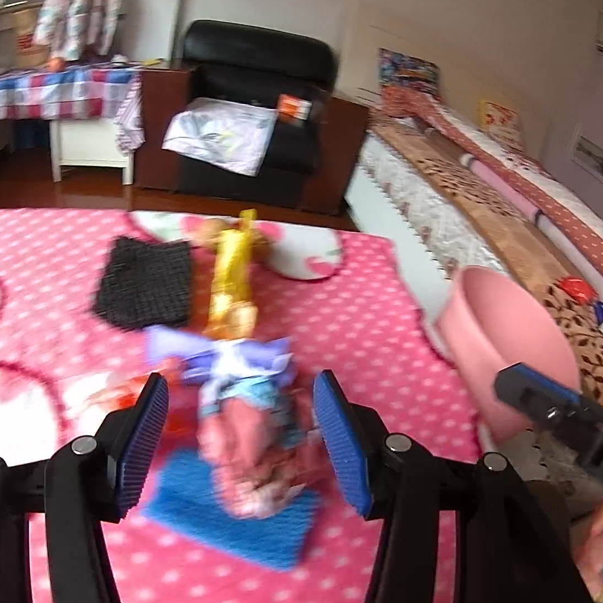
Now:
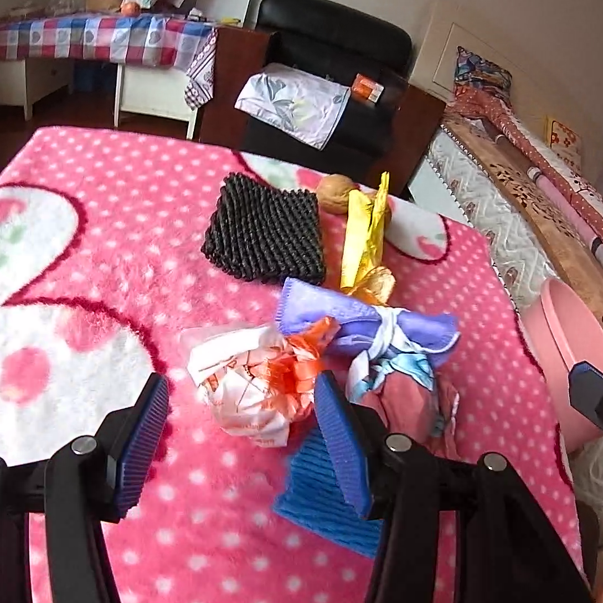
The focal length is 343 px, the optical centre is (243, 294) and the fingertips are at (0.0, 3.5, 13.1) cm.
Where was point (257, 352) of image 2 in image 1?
[105, 392]
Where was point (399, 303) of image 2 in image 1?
[276, 328]
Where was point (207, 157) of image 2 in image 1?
[102, 222]
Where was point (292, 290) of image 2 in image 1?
[152, 336]
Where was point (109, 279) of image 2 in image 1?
[22, 344]
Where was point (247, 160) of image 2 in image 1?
[137, 218]
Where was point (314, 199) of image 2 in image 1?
[187, 246]
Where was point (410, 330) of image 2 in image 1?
[244, 358]
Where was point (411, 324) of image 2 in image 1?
[247, 352]
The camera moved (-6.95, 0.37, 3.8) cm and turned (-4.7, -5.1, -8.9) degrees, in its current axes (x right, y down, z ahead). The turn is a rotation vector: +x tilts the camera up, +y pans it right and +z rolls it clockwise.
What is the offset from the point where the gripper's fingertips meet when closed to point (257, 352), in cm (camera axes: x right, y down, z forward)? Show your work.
Match in image 1: (105, 392)
Lens distortion: too large to triangulate
Depth ≈ 13.8 cm
Right of the camera = (x − centre x) × depth / focal length = (257 − 243) × 13.8 / 343 = 0.6 cm
Down from the camera = (y − centre y) × depth / focal length = (352 − 294) × 13.8 / 343 = 2.3 cm
From the fingertips = (right, down, depth) − fingertips = (0.6, 2.3, 13.8) − (0.0, 3.5, 13.1) = (0.6, -1.2, 0.7) cm
Would the fingertips close on that exact spot? maybe
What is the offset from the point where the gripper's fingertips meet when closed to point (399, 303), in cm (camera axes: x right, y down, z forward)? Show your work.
Match in image 1: (276, 328)
Lens distortion: too large to triangulate
Depth ≈ 24.4 cm
Right of the camera ≈ 12.0 cm
Down from the camera ≈ 0.7 cm
From the fingertips = (right, down, depth) − fingertips = (12.0, 0.7, 24.4) − (0.0, 3.5, 13.1) = (12.0, -2.8, 11.3) cm
Would the fingertips close on that exact spot? no
